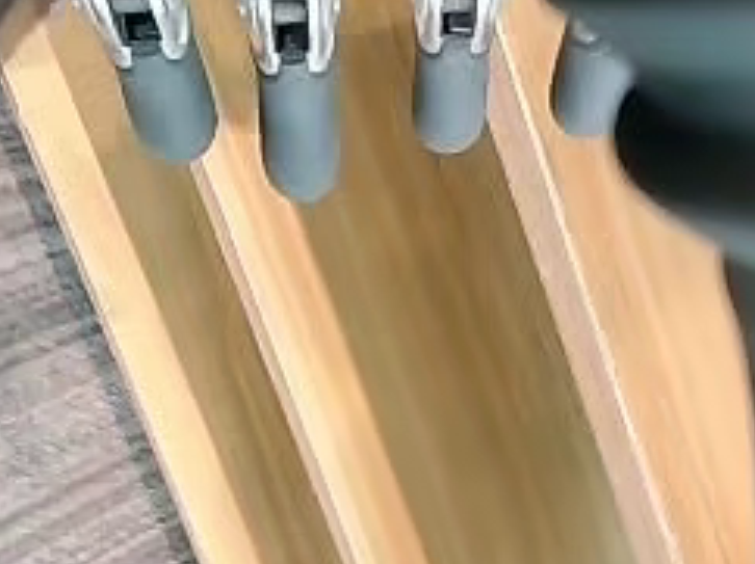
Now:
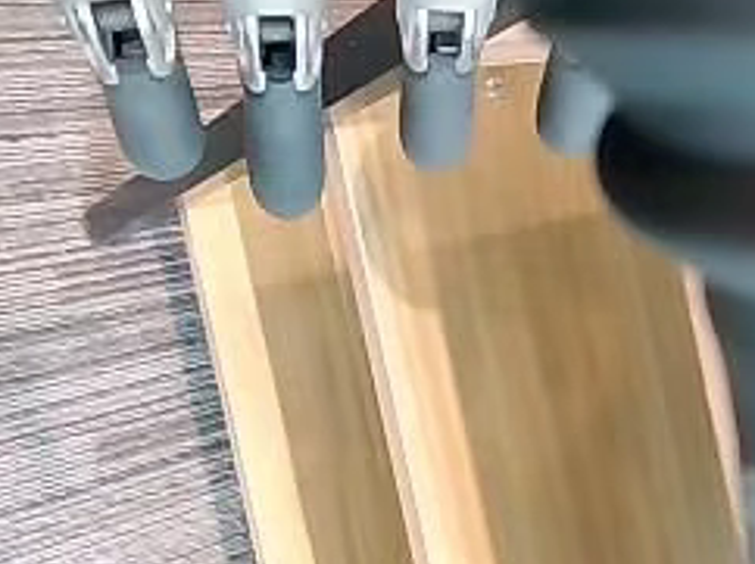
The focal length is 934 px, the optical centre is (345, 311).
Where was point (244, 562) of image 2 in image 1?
[141, 442]
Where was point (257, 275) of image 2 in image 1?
[98, 141]
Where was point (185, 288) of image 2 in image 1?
[31, 167]
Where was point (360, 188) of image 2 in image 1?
hidden
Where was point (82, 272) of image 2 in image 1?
out of view
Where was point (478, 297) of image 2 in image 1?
hidden
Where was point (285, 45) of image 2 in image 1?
on the gripper
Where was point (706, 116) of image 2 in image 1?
on the gripper
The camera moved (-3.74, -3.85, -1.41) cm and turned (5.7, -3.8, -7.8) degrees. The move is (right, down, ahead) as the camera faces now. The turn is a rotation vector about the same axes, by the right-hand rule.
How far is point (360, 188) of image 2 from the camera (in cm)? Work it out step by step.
In image 1: hidden, so can't triangulate
Depth by eye ~ 37.2 cm
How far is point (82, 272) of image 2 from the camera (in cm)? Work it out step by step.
In image 1: out of view, so can't triangulate
Depth by eye ~ 57.3 cm
